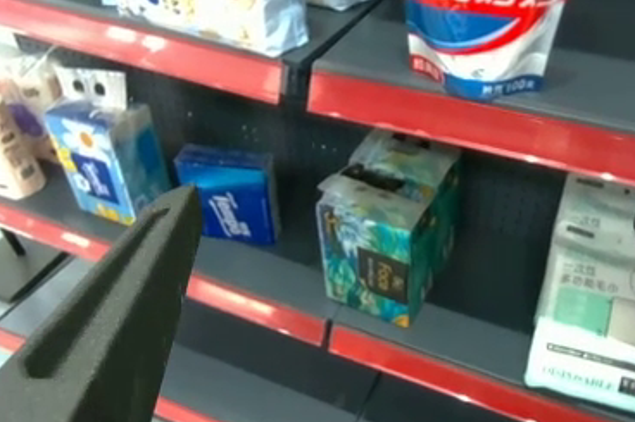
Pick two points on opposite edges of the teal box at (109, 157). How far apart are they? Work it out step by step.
True size ≈ 14.4 cm
Edge pixels: (67, 170), (158, 144)
Apparent size = √((158 - 67)² + (170 - 144)²) = 95 px
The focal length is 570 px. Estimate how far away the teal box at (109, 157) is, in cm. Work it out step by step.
Distance from the camera = focal length × true size / apparent size = 570 × 14.4 / 95 = 86.4 cm
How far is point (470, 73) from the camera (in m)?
0.491
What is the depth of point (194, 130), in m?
1.001
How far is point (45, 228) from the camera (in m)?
0.920
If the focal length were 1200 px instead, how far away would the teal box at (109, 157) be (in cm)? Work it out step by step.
Distance from the camera = focal length × true size / apparent size = 1200 × 14.4 / 95 = 181.9 cm
